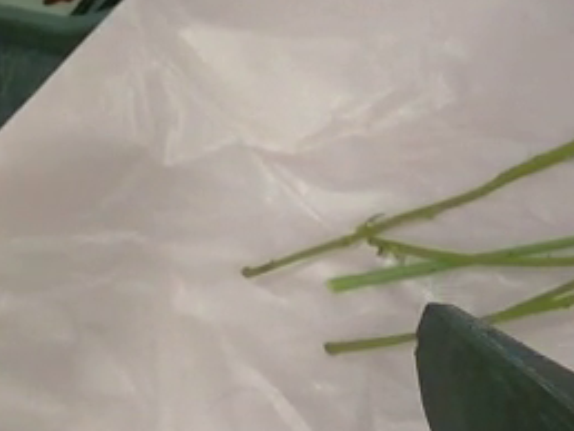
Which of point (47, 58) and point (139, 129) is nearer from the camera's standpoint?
point (139, 129)

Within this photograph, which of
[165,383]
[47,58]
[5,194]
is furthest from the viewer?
[47,58]

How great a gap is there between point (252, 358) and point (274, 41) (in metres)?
0.176

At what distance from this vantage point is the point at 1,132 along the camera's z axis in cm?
48.1

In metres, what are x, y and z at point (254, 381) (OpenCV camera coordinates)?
(-0.017, 0.083, 0.439)

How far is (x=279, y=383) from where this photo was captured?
43.6cm

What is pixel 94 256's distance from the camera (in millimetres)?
469

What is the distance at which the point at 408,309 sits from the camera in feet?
1.455

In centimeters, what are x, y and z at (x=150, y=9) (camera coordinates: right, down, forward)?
(-7.6, -11.4, 47.4)

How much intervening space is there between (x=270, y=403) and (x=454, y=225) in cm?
13.1

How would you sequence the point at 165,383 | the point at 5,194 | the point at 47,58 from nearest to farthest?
the point at 165,383 → the point at 5,194 → the point at 47,58

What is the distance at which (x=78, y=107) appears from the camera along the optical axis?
479 mm

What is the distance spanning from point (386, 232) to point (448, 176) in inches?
1.77

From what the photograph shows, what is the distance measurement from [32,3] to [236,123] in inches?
6.41

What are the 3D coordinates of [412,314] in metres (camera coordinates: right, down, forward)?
(0.061, 0.049, 0.442)

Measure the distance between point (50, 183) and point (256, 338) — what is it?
146 millimetres

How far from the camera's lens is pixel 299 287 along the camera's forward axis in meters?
0.457

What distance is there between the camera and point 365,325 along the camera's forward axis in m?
0.443

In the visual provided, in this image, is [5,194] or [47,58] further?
[47,58]

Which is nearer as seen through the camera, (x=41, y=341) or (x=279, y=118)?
(x=41, y=341)

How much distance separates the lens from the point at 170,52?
478mm

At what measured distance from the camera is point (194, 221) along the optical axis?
47.5 cm

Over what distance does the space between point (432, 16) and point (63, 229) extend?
0.780 feet
